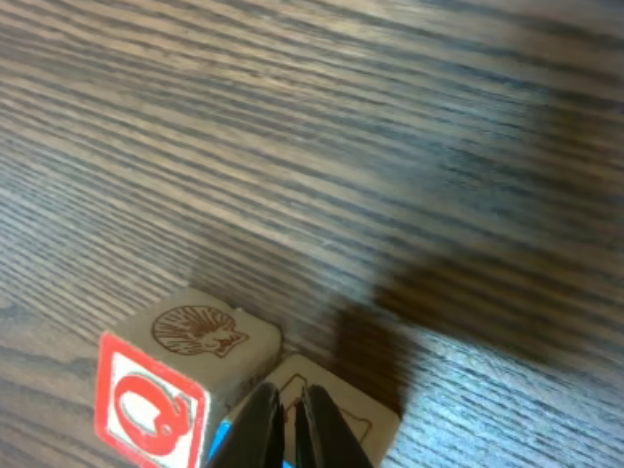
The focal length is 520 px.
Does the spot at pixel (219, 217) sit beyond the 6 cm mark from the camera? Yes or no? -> Yes.
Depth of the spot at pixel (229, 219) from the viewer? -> Roughly 12.6 cm.
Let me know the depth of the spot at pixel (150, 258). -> Roughly 14.1 cm.
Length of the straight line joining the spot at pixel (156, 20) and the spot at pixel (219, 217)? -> Roughly 4.9 cm.
